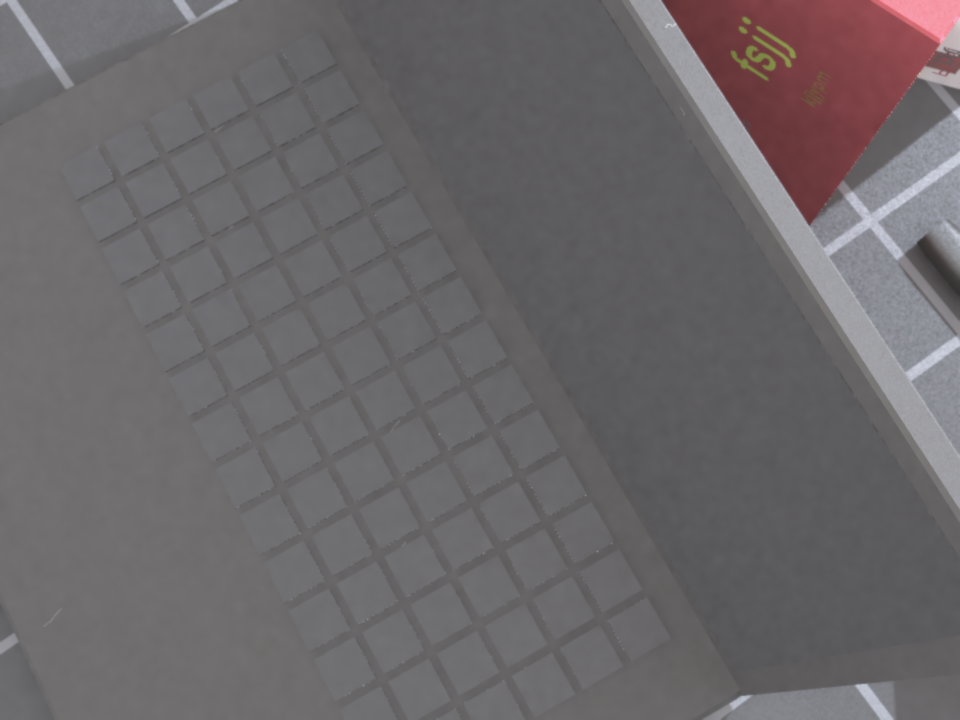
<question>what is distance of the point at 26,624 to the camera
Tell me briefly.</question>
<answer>43.7 centimetres.</answer>
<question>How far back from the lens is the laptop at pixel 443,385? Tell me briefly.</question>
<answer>It's roughly 45.1 centimetres from the lens.</answer>
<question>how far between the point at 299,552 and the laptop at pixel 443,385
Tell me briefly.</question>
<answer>My estimate is 7.8 centimetres.</answer>
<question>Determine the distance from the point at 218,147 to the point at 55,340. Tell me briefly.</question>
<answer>9.4 centimetres or so.</answer>
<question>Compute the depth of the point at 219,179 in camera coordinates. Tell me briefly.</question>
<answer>The point at 219,179 sits about 47.1 centimetres away.</answer>
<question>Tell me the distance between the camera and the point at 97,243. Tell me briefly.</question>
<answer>Its depth is about 46.7 centimetres.</answer>
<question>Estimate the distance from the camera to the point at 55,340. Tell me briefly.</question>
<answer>About 45.9 centimetres from the camera.</answer>
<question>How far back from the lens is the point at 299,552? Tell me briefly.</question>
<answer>Close to 43.9 centimetres.</answer>
